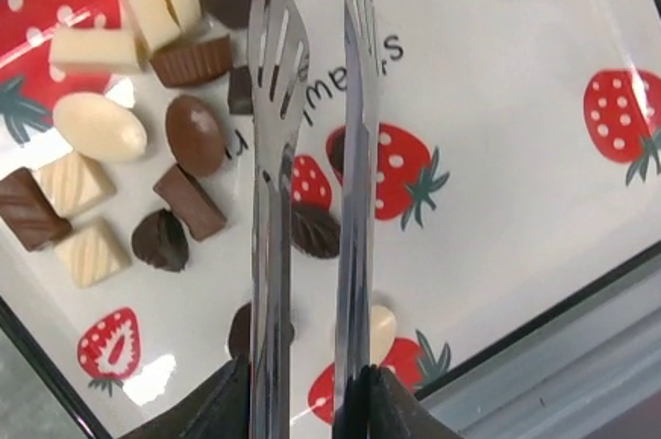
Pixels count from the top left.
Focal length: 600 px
**Horizontally in the image, is the strawberry-print tray at (x=545, y=156) on the left or the right of the chocolate at (x=17, y=196)?**
right

**Is the chocolate at (x=17, y=196) too wide to go between the gripper's fingers at their full opening of 0.01 metres?**
yes

